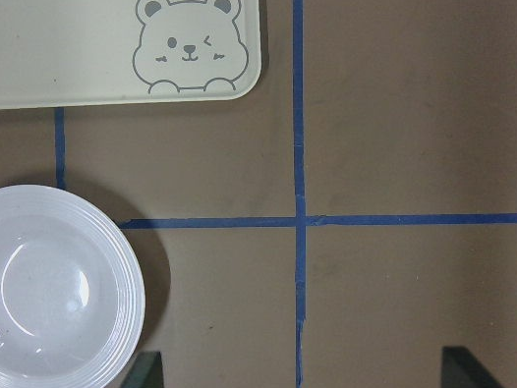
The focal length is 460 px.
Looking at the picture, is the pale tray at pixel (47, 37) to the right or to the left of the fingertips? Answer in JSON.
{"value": "left"}
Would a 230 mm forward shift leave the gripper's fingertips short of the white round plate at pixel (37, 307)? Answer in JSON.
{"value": true}
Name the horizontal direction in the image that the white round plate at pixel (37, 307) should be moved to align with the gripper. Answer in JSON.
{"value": "right"}
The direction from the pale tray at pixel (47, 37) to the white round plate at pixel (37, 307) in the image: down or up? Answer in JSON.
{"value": "down"}
